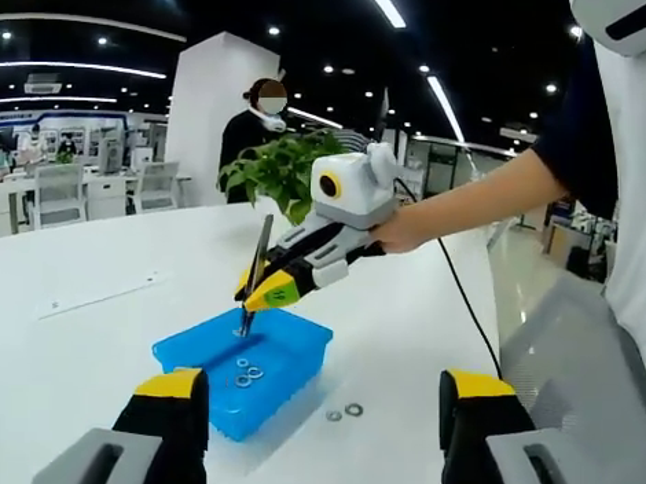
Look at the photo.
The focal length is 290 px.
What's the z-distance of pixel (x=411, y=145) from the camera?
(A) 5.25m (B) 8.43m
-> A
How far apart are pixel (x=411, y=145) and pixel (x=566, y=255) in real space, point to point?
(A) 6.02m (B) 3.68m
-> B
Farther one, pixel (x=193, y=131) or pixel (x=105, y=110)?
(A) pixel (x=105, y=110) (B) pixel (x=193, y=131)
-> A
